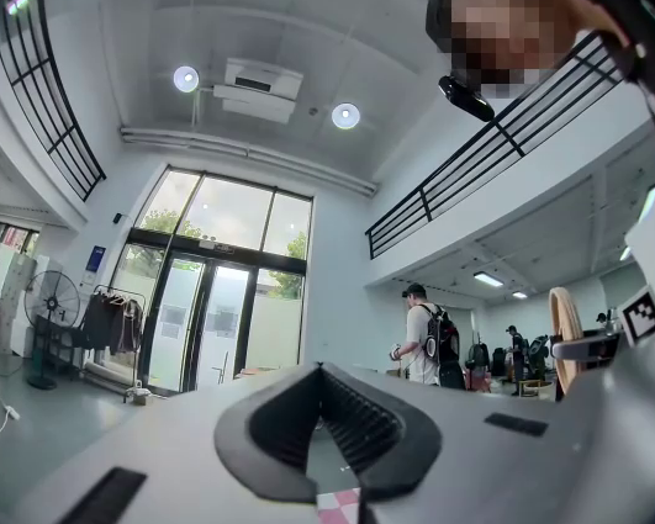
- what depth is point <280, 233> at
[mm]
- Maybe 3705 mm.
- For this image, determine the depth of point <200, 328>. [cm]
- 251.5 cm or so.
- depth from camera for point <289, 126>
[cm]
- I'd estimate 377.6 cm.
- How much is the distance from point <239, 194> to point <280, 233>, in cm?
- It comes to 132.1 cm.
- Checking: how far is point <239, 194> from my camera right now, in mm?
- Its depth is about 3718 mm.
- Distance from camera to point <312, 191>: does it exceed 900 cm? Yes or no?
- No
